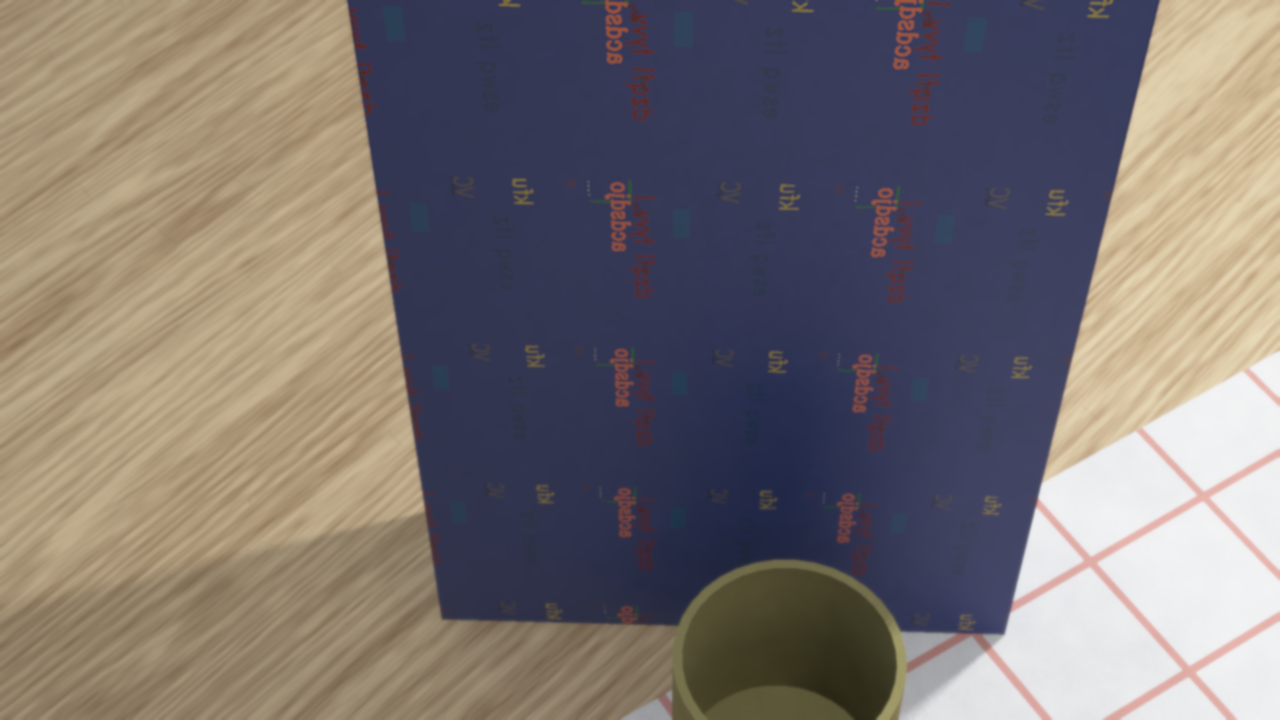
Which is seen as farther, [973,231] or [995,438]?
[995,438]

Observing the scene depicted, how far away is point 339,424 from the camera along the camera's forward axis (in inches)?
32.36

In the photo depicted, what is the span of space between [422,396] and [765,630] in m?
0.144

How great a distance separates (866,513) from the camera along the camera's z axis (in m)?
0.702

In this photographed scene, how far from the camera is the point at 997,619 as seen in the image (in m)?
0.750

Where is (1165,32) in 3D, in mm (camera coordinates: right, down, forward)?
(233, -146, 953)

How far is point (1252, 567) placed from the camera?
0.776 m

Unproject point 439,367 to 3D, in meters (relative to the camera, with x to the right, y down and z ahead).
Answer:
(-0.061, 0.002, 0.648)

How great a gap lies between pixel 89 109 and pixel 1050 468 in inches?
17.21

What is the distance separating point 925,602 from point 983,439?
0.317ft

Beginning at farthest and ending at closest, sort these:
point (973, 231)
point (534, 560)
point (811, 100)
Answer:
point (534, 560)
point (973, 231)
point (811, 100)

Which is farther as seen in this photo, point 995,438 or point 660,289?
point 995,438

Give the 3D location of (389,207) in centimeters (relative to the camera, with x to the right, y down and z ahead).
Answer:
(-6.9, -4.2, 59.2)

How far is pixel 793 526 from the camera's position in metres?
0.709

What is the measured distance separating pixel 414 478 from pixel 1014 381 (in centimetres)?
25.8

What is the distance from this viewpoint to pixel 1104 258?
87.1cm

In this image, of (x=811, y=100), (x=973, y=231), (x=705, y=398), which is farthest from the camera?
(x=705, y=398)

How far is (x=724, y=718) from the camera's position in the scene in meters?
0.735

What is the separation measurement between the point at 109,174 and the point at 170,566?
7.97 inches

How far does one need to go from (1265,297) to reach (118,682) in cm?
46.7

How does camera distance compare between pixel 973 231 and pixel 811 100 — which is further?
pixel 973 231

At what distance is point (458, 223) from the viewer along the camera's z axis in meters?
0.597

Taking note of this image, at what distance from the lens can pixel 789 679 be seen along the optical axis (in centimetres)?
73.9
